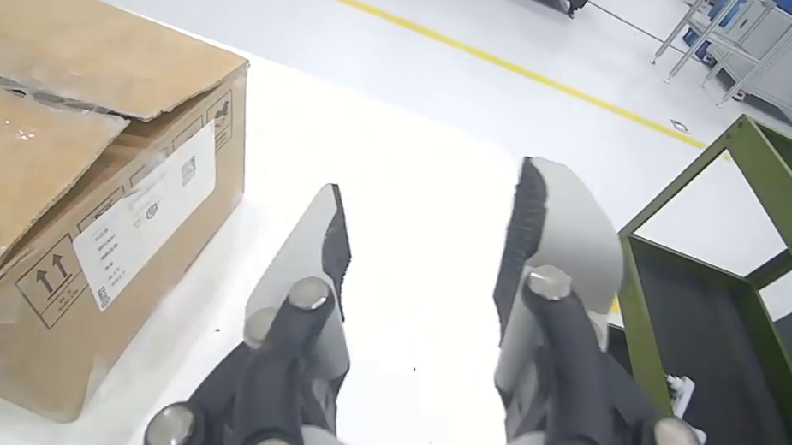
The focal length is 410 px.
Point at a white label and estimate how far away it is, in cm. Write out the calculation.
Position in the image: (127, 236)
Endpoints: (87, 278), (213, 137)
Size in pixels = sqrt((213 - 87)^2 + (278 - 137)^2) = 189 px
Actual size: about 13.0 cm
Distance from the camera = focal length * actual size / size in pixels = 410 * 13.0 / 189 = 28.2 cm
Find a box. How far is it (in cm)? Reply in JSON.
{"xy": [74, 135], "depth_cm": 22.5}
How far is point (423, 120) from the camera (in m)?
0.638
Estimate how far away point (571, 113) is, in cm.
224.7
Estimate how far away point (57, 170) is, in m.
0.208
